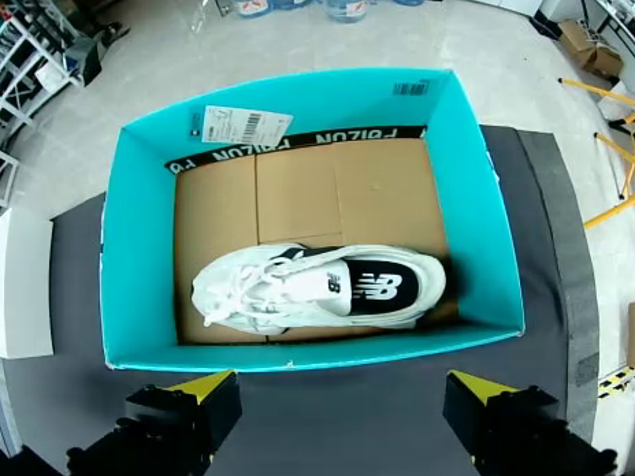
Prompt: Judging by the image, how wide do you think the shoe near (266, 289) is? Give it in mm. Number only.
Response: 77

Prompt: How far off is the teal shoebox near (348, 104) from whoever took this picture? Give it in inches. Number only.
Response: 12.0

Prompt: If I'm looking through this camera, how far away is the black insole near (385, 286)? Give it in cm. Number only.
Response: 31.8

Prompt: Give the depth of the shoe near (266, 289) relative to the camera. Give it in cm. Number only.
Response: 28.8

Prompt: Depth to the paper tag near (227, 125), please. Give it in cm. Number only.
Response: 30.5

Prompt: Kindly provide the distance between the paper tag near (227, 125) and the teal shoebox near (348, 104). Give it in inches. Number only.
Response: 5.9

